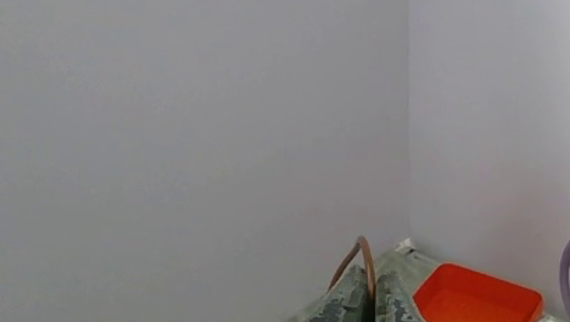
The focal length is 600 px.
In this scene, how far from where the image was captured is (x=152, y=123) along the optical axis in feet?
2.447

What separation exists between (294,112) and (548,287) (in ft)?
1.684

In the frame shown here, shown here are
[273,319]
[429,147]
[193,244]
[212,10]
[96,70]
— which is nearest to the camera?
[96,70]

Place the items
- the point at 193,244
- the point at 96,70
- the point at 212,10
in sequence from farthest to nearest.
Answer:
1. the point at 193,244
2. the point at 212,10
3. the point at 96,70

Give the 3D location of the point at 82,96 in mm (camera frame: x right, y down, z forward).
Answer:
(-206, -65, 687)

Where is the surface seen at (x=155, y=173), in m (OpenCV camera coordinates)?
(-0.151, 0.017, 0.767)

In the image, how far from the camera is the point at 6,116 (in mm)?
647

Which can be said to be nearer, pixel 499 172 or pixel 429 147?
pixel 499 172

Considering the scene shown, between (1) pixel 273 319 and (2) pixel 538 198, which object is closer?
(2) pixel 538 198

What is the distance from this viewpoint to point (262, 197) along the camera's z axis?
88.6 cm

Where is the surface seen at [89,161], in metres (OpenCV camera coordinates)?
(-0.208, 0.002, 0.711)

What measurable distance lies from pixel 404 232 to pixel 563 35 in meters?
0.506

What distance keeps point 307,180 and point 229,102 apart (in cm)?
19.5

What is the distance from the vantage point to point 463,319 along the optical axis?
928mm

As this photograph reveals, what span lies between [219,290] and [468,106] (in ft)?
1.566

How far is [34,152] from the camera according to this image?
2.202 ft

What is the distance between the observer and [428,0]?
93.2 centimetres

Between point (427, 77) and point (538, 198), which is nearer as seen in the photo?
point (538, 198)

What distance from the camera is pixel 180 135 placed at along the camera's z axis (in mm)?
775

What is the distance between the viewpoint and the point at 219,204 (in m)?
0.840

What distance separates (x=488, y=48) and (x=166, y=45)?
1.503ft

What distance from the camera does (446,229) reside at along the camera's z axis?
108.1cm

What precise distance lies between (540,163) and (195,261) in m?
0.525
